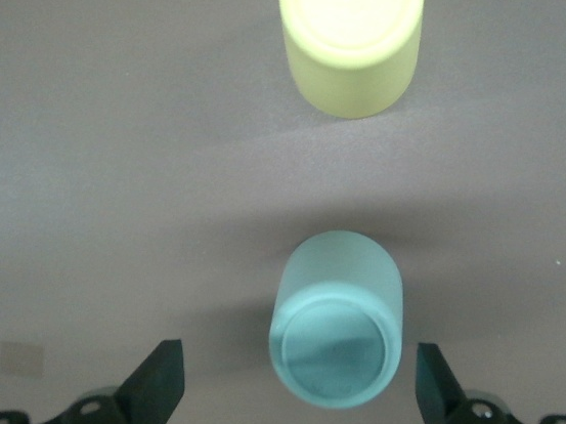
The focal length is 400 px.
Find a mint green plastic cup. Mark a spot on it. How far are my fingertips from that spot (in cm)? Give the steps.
Where the fingertips would meet: at (304, 352), depth ≈ 16.4 cm
Mint green plastic cup: at (335, 339), depth ≈ 16.3 cm
Forward = object depth - fingertip depth = 16.3 - 16.4 = -0.1 cm
Right of the fingertips ≈ 1.3 cm
Down from the fingertips ≈ -0.6 cm
Straight-line distance = sqrt(forward^2 + right^2 + down^2) = sqrt((-0.1)^2 + 1.3^2 + (-0.6)^2) = 1.4 cm
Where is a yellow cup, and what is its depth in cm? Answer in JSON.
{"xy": [351, 12], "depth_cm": 15.0}
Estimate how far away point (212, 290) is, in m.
0.251
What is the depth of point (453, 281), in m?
0.242
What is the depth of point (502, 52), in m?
0.228
